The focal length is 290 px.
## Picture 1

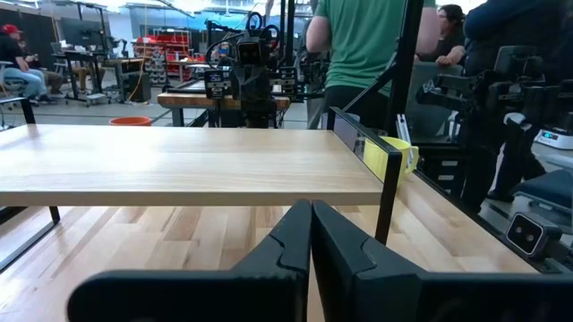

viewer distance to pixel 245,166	26 centimetres
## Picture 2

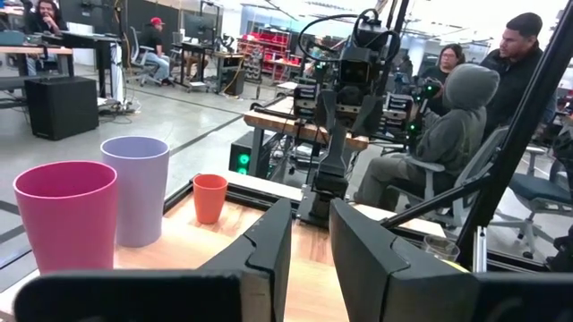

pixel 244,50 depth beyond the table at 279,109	328 centimetres
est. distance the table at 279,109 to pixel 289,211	208 centimetres
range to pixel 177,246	39 centimetres
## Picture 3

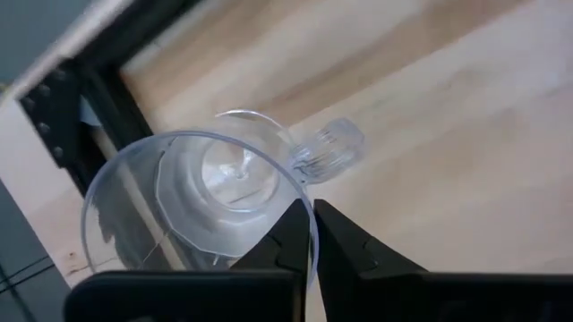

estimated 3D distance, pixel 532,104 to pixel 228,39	17 centimetres
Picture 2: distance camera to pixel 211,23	524 centimetres
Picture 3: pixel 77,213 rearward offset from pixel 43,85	6 centimetres
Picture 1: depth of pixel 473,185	80 centimetres
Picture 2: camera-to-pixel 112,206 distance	28 centimetres
